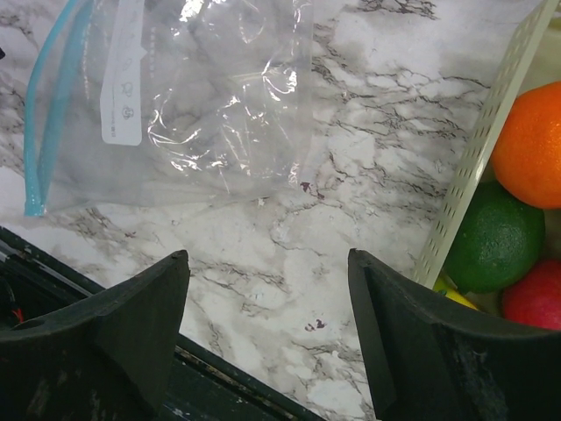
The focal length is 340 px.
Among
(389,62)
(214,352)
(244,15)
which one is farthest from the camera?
(214,352)

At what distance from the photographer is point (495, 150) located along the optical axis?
212 mm

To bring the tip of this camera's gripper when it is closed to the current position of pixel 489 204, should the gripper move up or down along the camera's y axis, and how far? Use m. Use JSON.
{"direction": "up", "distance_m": 0.025}

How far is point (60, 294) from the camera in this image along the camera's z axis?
406 millimetres

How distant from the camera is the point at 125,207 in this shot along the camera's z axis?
367 millimetres

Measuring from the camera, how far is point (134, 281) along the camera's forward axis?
105 mm

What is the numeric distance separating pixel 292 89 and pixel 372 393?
25.8cm

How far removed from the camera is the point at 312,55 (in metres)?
0.297

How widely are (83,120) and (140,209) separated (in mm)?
112

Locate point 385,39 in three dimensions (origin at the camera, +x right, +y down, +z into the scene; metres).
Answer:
(0.084, -0.143, 0.281)

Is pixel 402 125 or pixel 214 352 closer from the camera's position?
pixel 402 125

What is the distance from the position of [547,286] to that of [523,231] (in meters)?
0.044

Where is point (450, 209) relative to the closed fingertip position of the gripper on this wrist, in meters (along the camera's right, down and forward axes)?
(0.125, -0.022, 0.094)

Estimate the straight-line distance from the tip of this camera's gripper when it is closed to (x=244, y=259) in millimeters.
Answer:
201

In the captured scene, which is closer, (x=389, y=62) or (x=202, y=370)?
(x=389, y=62)

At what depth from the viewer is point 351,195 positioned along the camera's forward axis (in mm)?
310

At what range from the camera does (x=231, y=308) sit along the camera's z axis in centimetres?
35.8

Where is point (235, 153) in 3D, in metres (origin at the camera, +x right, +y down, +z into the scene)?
(-0.046, -0.056, 0.328)

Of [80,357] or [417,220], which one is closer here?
[80,357]

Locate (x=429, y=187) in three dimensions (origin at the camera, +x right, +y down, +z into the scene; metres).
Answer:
(0.125, -0.022, 0.293)

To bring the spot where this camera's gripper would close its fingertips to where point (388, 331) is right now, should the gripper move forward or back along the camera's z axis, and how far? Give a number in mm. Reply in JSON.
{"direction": "back", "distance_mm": 55}

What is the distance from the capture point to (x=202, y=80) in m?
0.323

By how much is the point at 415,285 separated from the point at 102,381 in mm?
84

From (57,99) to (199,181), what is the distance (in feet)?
0.603

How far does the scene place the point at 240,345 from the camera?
0.364 meters

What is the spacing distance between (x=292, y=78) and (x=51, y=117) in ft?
0.882

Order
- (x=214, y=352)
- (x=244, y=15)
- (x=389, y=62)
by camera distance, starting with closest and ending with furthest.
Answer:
(x=389, y=62) → (x=244, y=15) → (x=214, y=352)
